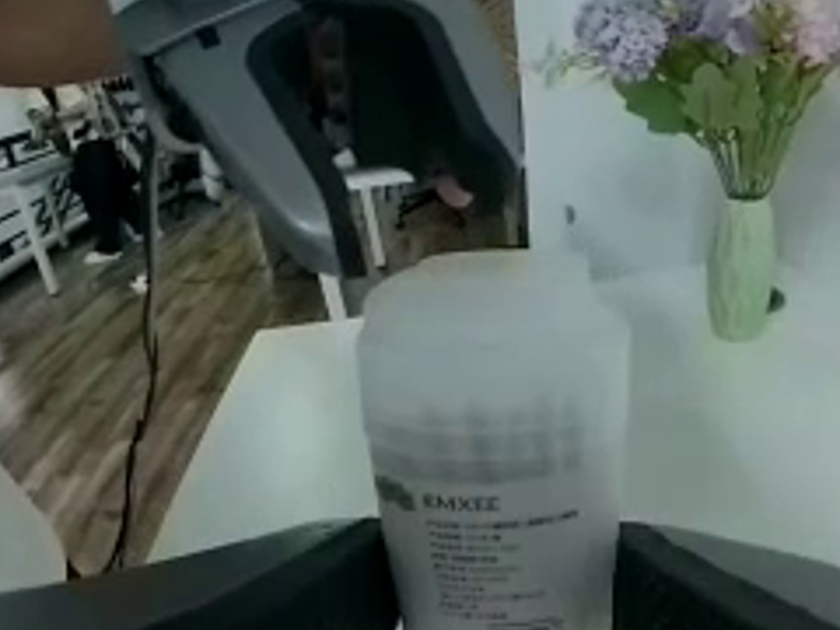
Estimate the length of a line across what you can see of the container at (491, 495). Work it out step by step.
Physical size ≈ 4.1 cm
Edge pixels: (376, 477), (617, 477)
Size in the image = 617 − 376 = 241 px
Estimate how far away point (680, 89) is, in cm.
34.3
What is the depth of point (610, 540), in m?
0.091
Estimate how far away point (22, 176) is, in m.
3.313
